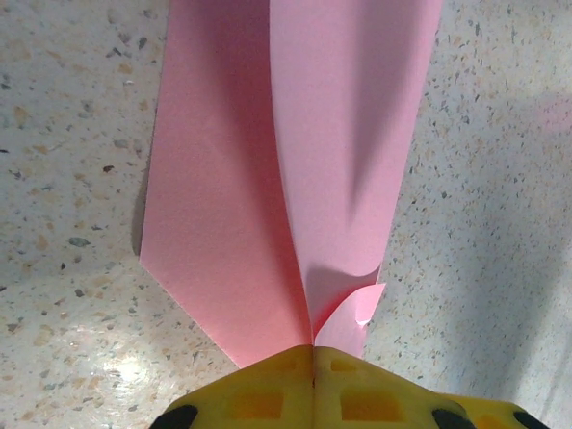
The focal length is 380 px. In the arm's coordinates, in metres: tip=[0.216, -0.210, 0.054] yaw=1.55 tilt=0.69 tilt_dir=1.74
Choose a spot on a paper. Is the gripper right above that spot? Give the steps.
Paper: pixel (266, 288)
Where the gripper would land: (230, 295)
Offset right in the picture ≈ 0.013 m
Offset up in the picture ≈ -0.001 m
Picture right, in the arm's axes = (cos(yaw), sin(yaw)) = (cos(1.55), sin(1.55)) = (0.021, 1.000)
Picture up, in the arm's axes = (-sin(yaw), cos(yaw)) = (-1.000, 0.021)
Move = offset right × picture right + offset up × picture up = 0.013 × (0.021, 1.000) + (-0.001) × (-1.000, 0.021) = (0.001, 0.013) m
New position = tip + move = (0.216, -0.210) + (0.001, 0.013) = (0.217, -0.197) m
Distance to move = √(0.001² + 0.013²) = 0.013 m
Lined up (within 0.02 m)? 0.013 < 0.02, so yes
